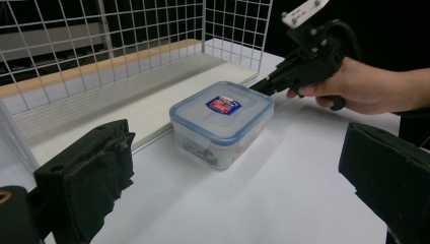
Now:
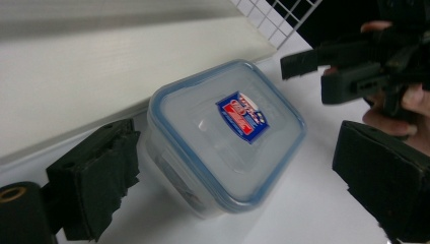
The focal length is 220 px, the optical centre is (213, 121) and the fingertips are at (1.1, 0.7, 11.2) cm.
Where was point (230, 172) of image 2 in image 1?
[218, 128]
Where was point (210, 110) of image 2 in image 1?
[202, 107]
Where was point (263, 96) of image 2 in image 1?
[236, 93]
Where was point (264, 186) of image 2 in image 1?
[241, 130]
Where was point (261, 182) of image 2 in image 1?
[239, 129]
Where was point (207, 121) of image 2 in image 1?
[201, 112]
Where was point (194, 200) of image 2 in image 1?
[209, 157]
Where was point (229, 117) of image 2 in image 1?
[214, 107]
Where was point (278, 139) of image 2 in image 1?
[250, 110]
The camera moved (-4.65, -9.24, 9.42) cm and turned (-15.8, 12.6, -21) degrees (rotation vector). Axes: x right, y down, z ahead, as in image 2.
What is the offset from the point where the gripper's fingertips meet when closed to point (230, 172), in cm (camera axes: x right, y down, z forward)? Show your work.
Same point in image 1: (218, 128)
Lens distortion: small
Corrected for the turn = (218, 128) rotated by (15.8, -12.6, 21) degrees = (178, 59)
Disparity in y = 59 − 172 = -113 px
Pixels from centre = 59 − 121 = -62 px
Depth = (focal length × move down − pixels from centre × move ahead) / disparity = (220 × (-9.24) − (-62) × 9.42) / (-113) = (-2032.8 − (-584.04)) / (-113) = -1448.76 / (-113) = 12.8 cm
Right of the camera = (x − centre x) × depth / focal length = (230 − 213) × 12.8 / 220 = 1.0 cm
Down from the camera = (y − centre y) × depth / focal length = (172 − 121) × 12.8 / 220 = 3.0 cm
From the fingertips = (right, down, depth) − fingertips = (1.0, 3.0, 12.8) − (1.1, 0.7, 11.2) = (-0.1, 2.3, 1.6) cm
Between the fingers? no
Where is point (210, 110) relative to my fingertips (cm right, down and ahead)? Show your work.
Same point in image 1: (202, 107)
Lens distortion: small
Corrected for the turn = (202, 107) rotated by (15.8, -12.6, 21) degrees = (169, 30)
Disparity in y = 30 − 110 = -80 px
Pixels from centre = 30 − 121 = -91 px
Depth = (focal length × move down − pixels from centre × move ahead) / disparity = (220 × (-9.24) − (-91) × 9.42) / (-80) = (-2032.8 − (-857.22)) / (-80) = -1175.58 / (-80) = 14.7 cm
Right of the camera = (x − centre x) × depth / focal length = (210 − 213) × 14.7 / 220 = -0.2 cm
Down from the camera = (y − centre y) × depth / focal length = (110 − 121) × 14.7 / 220 = -0.7 cm
From the fingertips = (right, down, depth) − fingertips = (-0.2, -0.7, 14.7) − (1.1, 0.7, 11.2) = (-1.3, -1.4, 3.5) cm
Between the fingers? no
